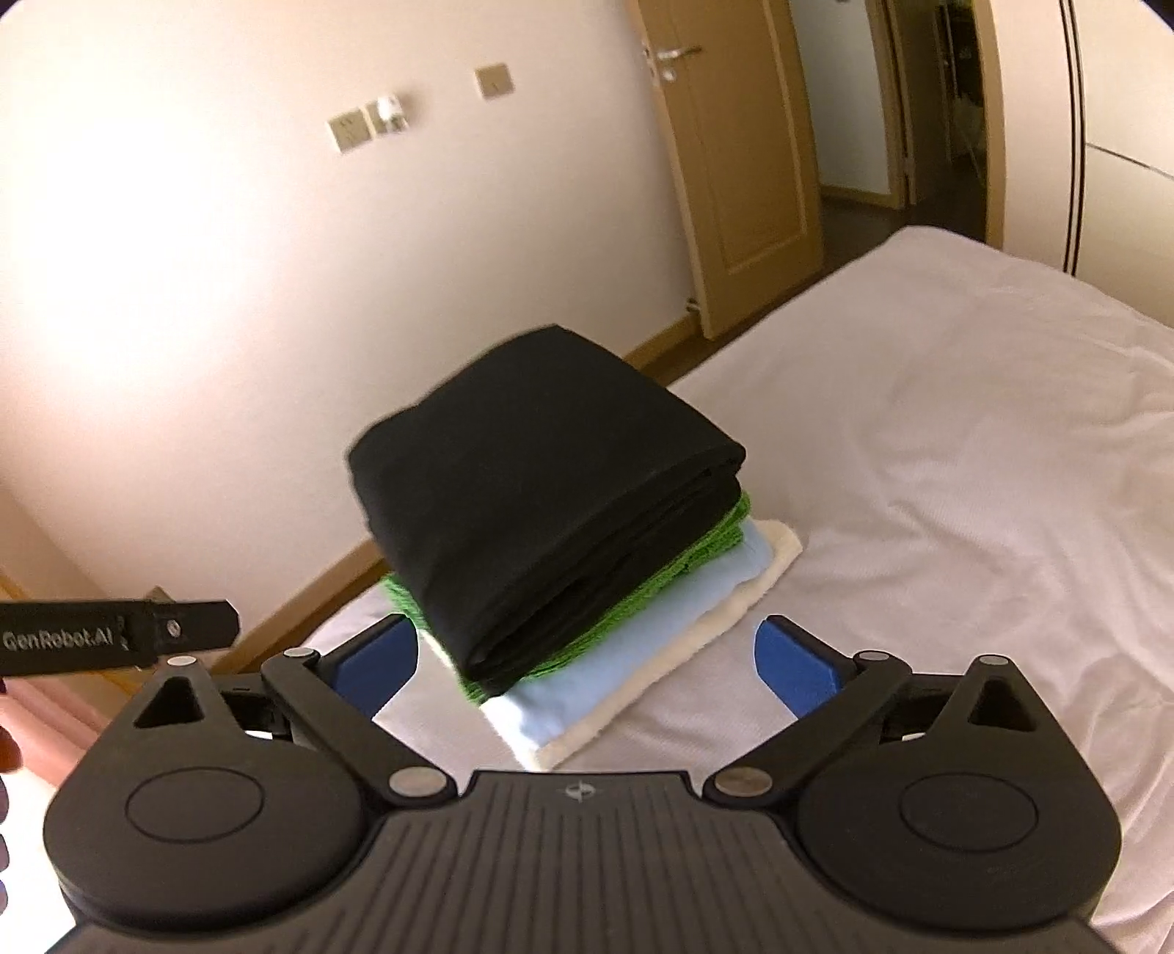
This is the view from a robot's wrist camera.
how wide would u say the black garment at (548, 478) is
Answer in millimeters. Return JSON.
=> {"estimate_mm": 219}
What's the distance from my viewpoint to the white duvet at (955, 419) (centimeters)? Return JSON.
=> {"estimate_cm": 50.1}
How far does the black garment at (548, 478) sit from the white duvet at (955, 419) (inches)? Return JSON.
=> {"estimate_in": 18.3}
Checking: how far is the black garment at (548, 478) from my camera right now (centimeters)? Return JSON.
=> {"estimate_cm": 34.9}
